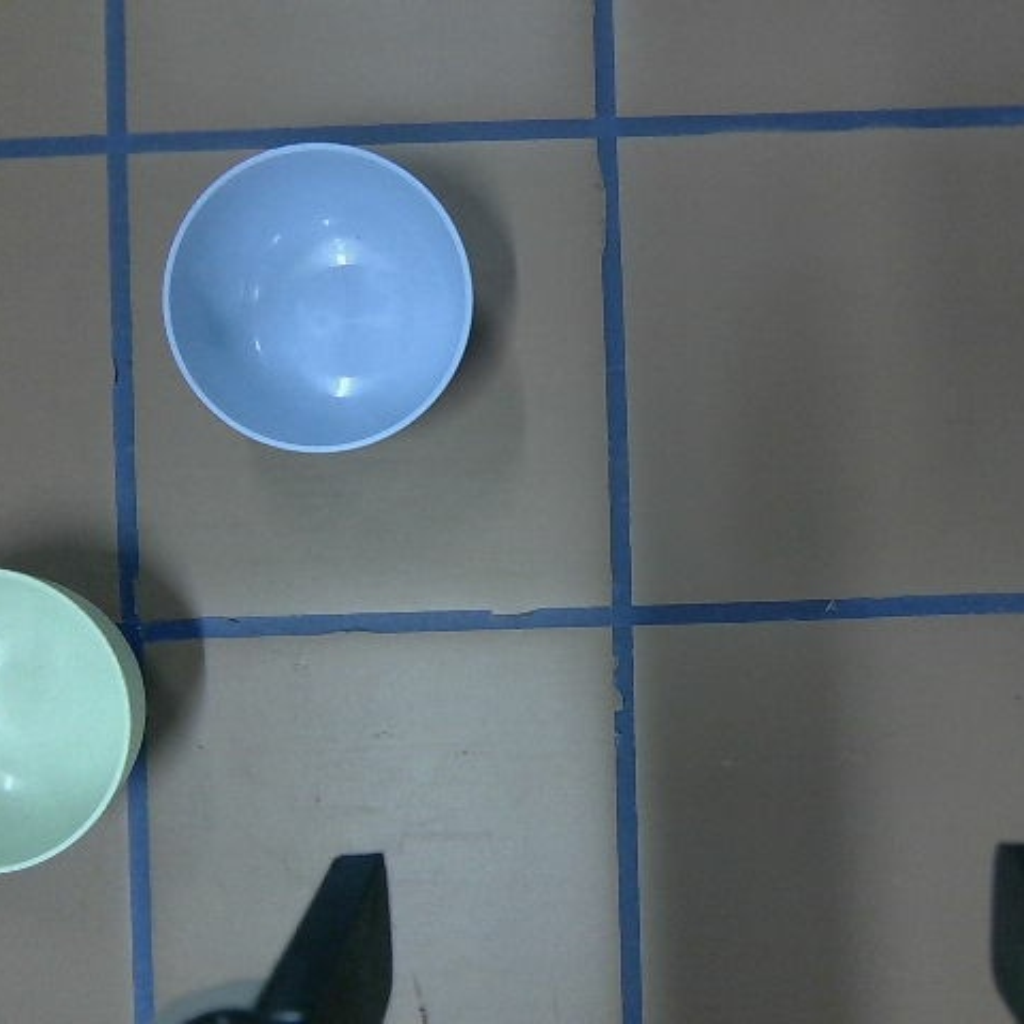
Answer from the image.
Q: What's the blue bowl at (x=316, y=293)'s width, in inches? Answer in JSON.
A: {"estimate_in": 5.4}
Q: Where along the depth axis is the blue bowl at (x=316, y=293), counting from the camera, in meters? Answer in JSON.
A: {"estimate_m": 0.480}
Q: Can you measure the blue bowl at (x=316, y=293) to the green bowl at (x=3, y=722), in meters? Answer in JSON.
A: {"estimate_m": 0.259}
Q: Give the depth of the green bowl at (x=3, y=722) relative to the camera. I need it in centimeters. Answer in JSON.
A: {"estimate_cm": 48.2}
